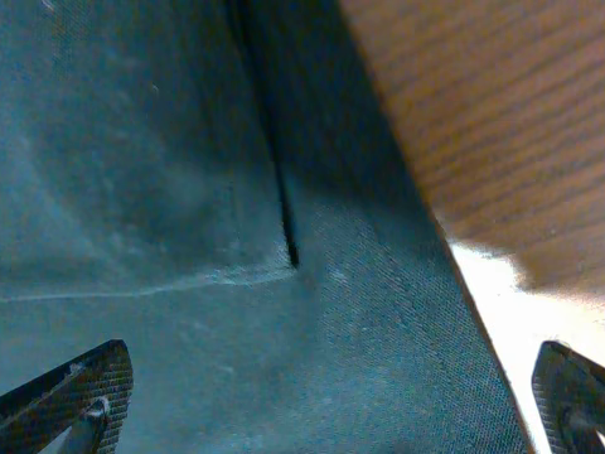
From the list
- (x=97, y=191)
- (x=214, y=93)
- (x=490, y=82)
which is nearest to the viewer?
(x=490, y=82)

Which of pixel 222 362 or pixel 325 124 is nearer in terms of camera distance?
pixel 325 124

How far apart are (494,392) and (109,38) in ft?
0.507

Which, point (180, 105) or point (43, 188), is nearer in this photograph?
point (180, 105)

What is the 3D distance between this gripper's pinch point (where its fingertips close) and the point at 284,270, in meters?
0.041

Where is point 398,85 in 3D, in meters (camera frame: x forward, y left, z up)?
(0.102, -0.024, 0.036)

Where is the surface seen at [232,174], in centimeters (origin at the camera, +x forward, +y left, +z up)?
(12.2, 2.0, 1.5)

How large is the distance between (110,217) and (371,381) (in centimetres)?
10.1

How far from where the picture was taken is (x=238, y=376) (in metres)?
0.147

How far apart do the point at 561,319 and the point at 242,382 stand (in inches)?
4.14

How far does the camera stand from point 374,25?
0.099 m

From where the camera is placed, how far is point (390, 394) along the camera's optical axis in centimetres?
13.1

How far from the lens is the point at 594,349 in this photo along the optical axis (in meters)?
0.108

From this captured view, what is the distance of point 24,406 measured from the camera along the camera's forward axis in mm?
69

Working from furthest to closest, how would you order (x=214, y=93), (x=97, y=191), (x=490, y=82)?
(x=97, y=191) > (x=214, y=93) > (x=490, y=82)

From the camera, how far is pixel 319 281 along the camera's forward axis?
0.412 feet

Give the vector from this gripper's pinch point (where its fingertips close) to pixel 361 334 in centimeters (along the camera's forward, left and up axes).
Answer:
(3.3, -1.2, 0.1)

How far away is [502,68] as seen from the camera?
0.307ft

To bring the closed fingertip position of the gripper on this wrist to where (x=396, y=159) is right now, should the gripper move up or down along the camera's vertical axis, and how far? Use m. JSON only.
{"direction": "up", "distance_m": 0.052}

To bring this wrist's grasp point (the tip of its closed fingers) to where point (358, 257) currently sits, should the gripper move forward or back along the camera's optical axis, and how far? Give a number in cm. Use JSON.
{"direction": "forward", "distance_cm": 2.5}

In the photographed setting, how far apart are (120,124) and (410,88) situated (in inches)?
3.41

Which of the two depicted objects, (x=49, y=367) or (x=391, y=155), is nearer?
(x=391, y=155)

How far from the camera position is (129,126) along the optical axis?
127mm

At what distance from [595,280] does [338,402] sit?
0.087 meters

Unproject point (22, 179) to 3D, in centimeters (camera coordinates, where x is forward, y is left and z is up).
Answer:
(14.5, 9.6, 1.6)

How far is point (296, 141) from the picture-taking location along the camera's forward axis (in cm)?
11.4

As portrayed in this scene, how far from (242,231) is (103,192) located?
49 millimetres
